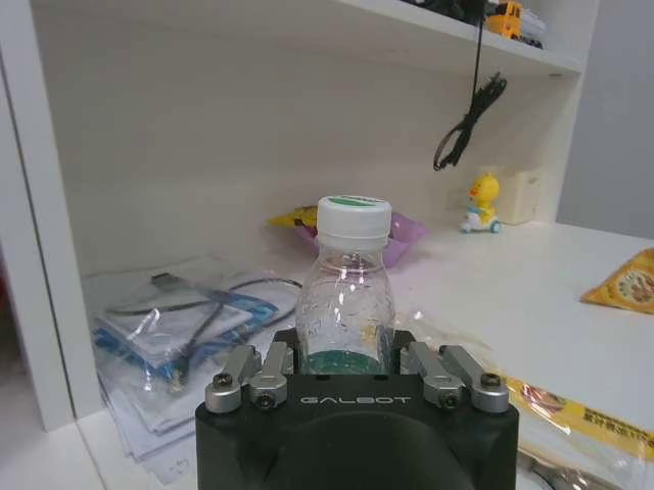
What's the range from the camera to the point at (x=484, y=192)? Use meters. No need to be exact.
0.82 meters
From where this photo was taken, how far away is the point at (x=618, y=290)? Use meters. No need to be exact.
0.49 meters
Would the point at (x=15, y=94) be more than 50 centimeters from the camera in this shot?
no
